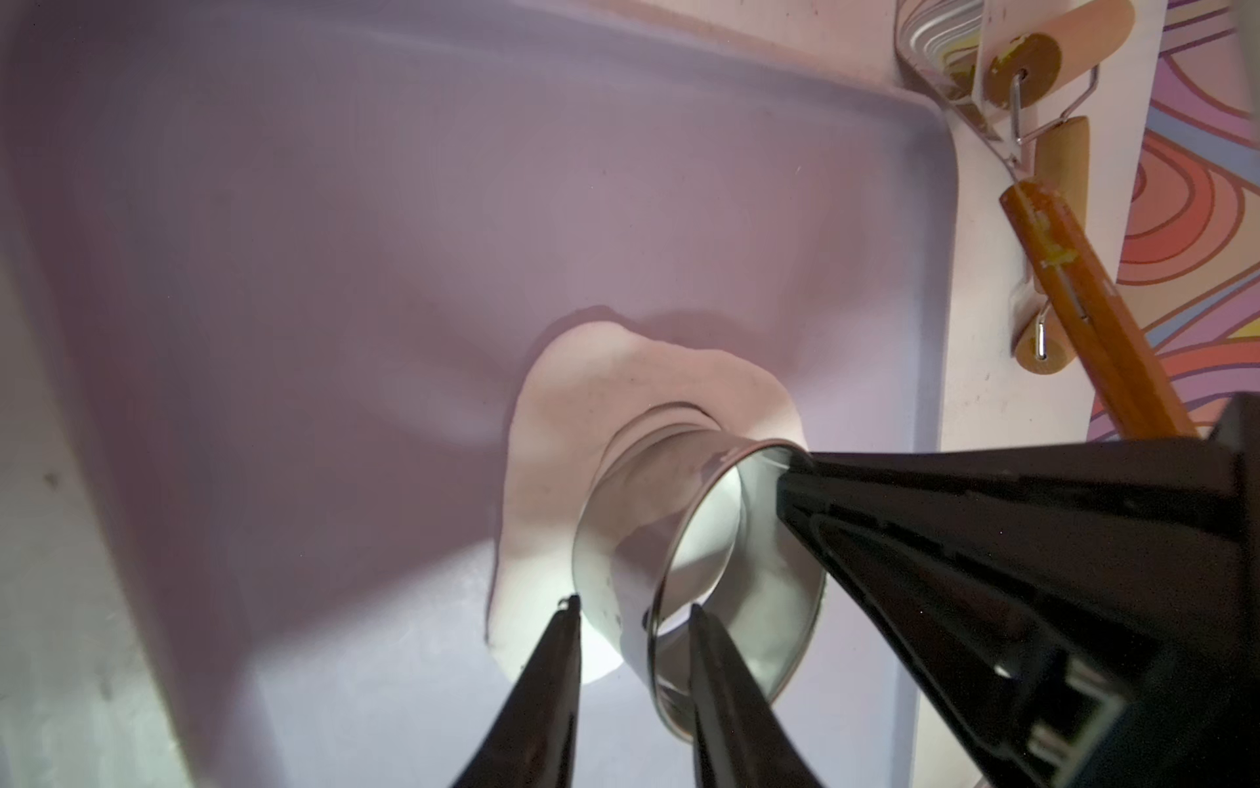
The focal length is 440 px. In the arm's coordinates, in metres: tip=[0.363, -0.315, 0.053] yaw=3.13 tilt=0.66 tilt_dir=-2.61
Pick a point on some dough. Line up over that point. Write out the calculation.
Dough: at (614, 389)
Going straight down, the gripper lands at: (572, 574)
Gap right in the picture ≈ 0.016 m
Gap up in the picture ≈ 0.044 m
Picture right, in the arm's axes = (cos(yaw), sin(yaw)) = (cos(3.13), sin(3.13)) = (-1.000, 0.012)
Picture up, in the arm's axes = (-sin(yaw), cos(yaw)) = (-0.012, -1.000)
Move = gap right × picture right + gap up × picture up = 0.016 × (-1.000, 0.012) + 0.044 × (-0.012, -1.000) = (-0.017, -0.044) m
New position = tip + move = (0.363, -0.315) + (-0.017, -0.044) = (0.346, -0.359) m
Distance to move = √((-0.017)² + (-0.044)²) = 0.047 m
Lined up before moving (within 0.02 m)? 0.047 ≥ 0.02, so no
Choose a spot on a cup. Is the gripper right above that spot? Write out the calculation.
Cup: at (614, 532)
Going straight down, the gripper lands at: (572, 574)
Gap right in the picture ≈ 0.008 m
Gap up in the picture ≈ 0.012 m
Picture right, in the arm's axes = (cos(yaw), sin(yaw)) = (cos(3.13), sin(3.13)) = (-1.000, 0.012)
Picture up, in the arm's axes = (-sin(yaw), cos(yaw)) = (-0.012, -1.000)
Move = gap right × picture right + gap up × picture up = 0.008 × (-1.000, 0.012) + 0.012 × (-0.012, -1.000) = (-0.008, -0.012) m
New position = tip + move = (0.363, -0.315) + (-0.008, -0.012) = (0.355, -0.327) m
Distance to move = √((-0.008)² + (-0.012)²) = 0.014 m
Lined up (within 0.02 m)? 0.014 < 0.02, so yes
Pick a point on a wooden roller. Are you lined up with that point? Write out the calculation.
Wooden roller: at (1022, 61)
Going straight down, the gripper lands at: (572, 574)
Gap right in the picture ≈ 0.228 m
Gap up in the picture ≈ 0.173 m
Picture right, in the arm's axes = (cos(yaw), sin(yaw)) = (cos(3.13), sin(3.13)) = (-1.000, 0.012)
Picture up, in the arm's axes = (-sin(yaw), cos(yaw)) = (-0.012, -1.000)
Move = gap right × picture right + gap up × picture up = 0.228 × (-1.000, 0.012) + 0.173 × (-0.012, -1.000) = (-0.230, -0.170) m
New position = tip + move = (0.363, -0.315) + (-0.230, -0.170) = (0.133, -0.485) m
Distance to move = √((-0.230)² + (-0.170)²) = 0.286 m
Lined up (within 0.02 m)? 0.286 ≥ 0.02, so no
